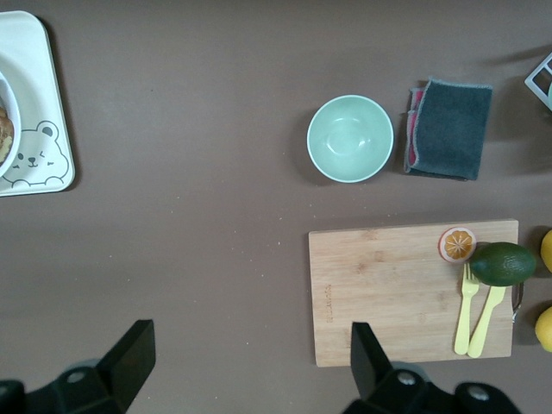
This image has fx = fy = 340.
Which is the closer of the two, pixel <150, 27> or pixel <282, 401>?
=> Pixel <150, 27>
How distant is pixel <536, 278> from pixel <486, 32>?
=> Around 39.7 centimeters
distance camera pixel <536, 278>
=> Around 54.4 centimeters
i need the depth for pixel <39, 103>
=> Around 51.7 centimeters
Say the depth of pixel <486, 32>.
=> Around 48.4 centimeters
